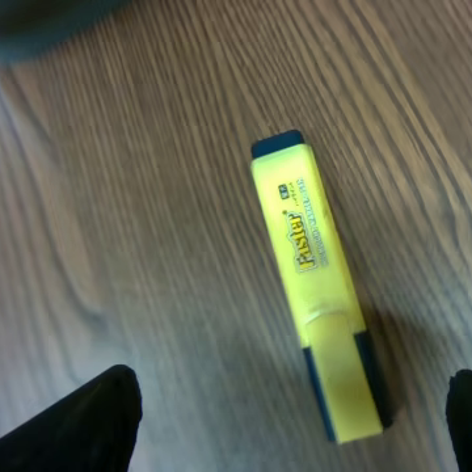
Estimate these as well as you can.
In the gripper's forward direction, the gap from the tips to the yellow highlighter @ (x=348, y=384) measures 3.8 cm.
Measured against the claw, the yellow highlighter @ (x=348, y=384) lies right.
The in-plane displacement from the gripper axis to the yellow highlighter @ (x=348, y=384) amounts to 1.7 cm to the right and 3.5 cm down.
